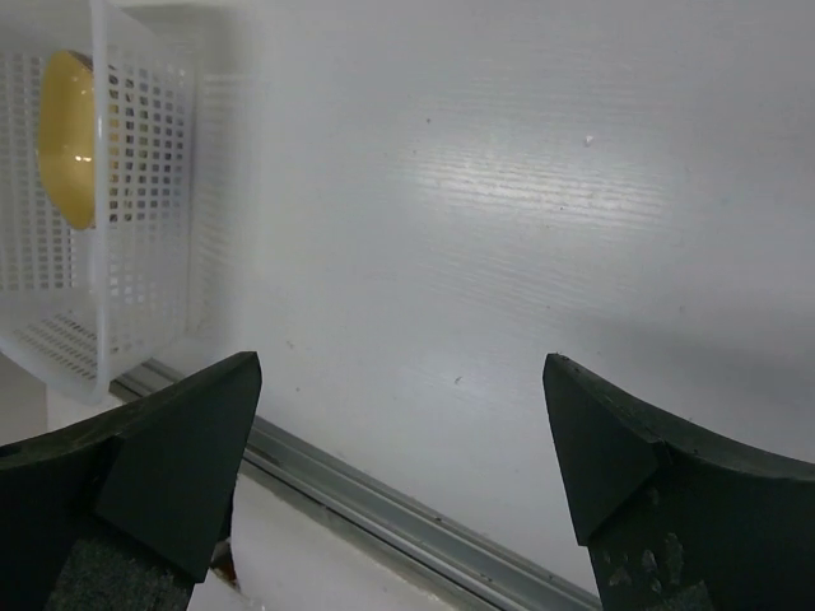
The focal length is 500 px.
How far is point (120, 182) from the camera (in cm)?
38.9
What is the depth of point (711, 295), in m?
0.262
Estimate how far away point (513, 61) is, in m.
0.300
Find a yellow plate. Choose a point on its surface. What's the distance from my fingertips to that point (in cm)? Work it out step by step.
Where the fingertips would meet: at (399, 366), depth ≈ 14.9 cm
Yellow plate: at (66, 101), depth ≈ 41.8 cm
Ahead = object depth − fingertip depth = 41.8 − 14.9 = 26.9 cm
Right of the fingertips ≈ -29.2 cm
Down from the fingertips ≈ -18.9 cm
Straight-line distance = √(ahead² + right² + down²) = √(26.9² + (-29.2)² + (-18.9)²) = 44.0 cm
